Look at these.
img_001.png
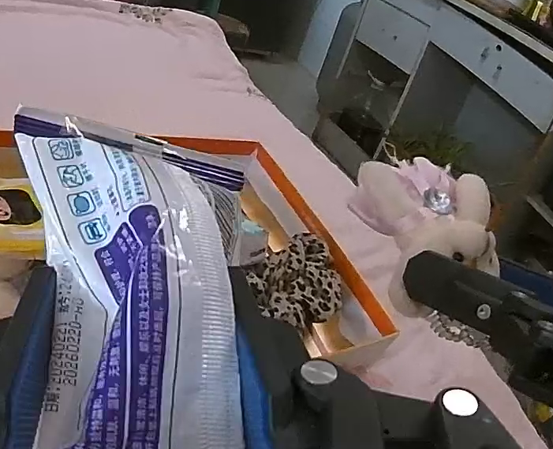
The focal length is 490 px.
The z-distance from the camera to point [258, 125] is 55.8 centimetres.
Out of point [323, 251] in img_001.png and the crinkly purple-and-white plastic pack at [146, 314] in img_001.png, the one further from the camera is point [323, 251] in img_001.png.
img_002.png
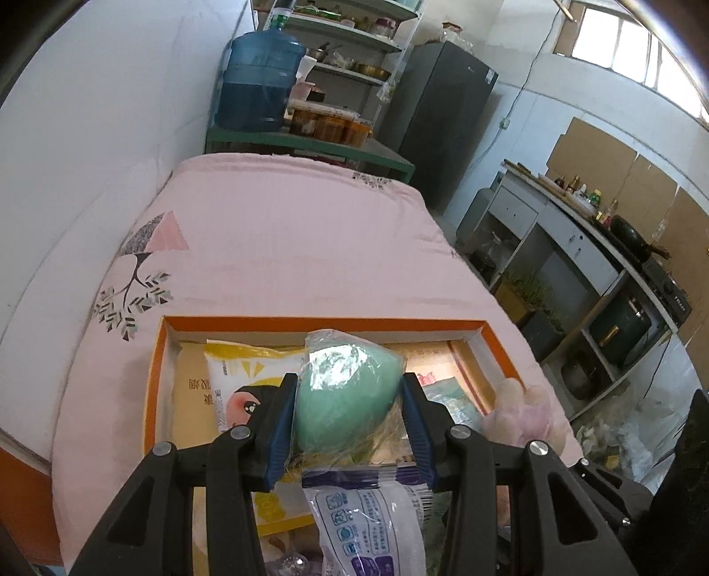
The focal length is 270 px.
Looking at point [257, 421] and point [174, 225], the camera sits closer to point [257, 421].
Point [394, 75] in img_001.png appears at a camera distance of 163.0 centimetres.
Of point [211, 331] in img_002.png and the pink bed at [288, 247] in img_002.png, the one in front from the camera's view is point [211, 331] in img_002.png.
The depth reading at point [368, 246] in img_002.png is 35.8 centimetres.
